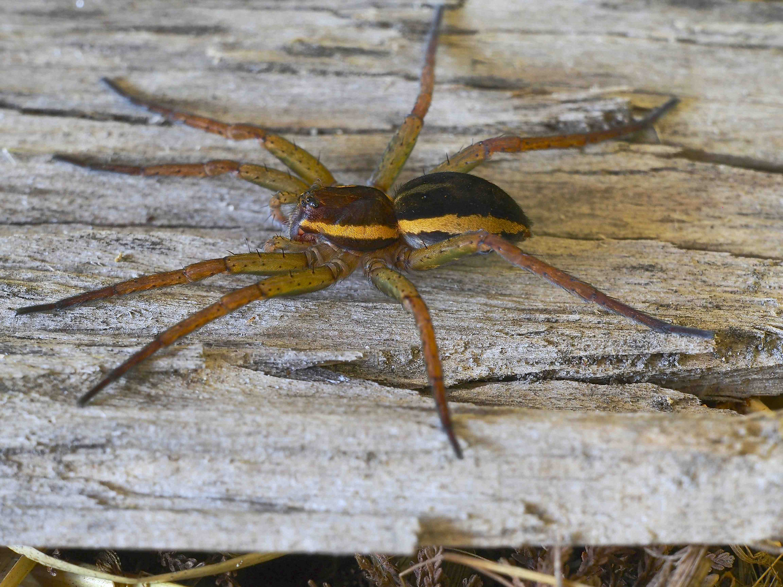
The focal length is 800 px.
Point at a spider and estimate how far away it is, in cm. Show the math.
Pixel: (364, 227)
Edge pixels: (21, 311), (707, 330)
Apparent span = sqrt((707 - 21)**2 + (330 - 311)**2) = 686 px
Actual span ~ 5.0 cm
Depth = focal length * actual span / apparent span = 800 * 5.0 / 686 = 5.8 cm
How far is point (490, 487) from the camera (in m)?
0.044
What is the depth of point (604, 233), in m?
0.061
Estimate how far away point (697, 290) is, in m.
0.057
